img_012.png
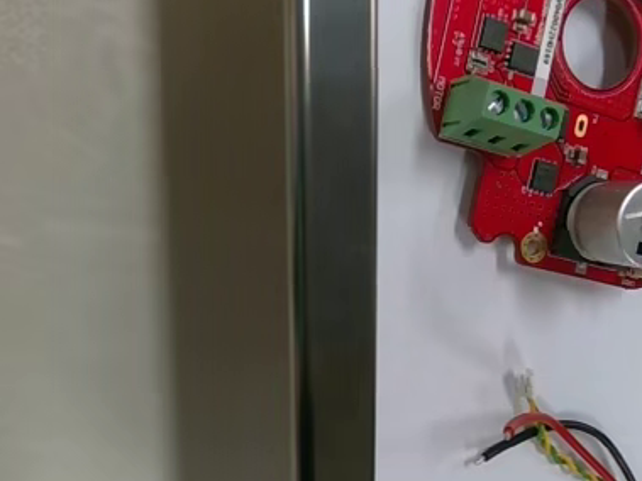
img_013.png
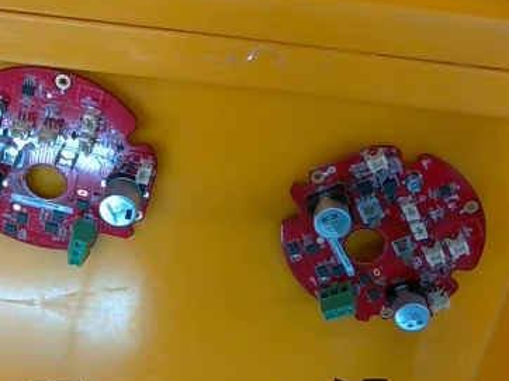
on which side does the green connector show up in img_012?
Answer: right
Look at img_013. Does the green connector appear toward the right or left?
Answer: left
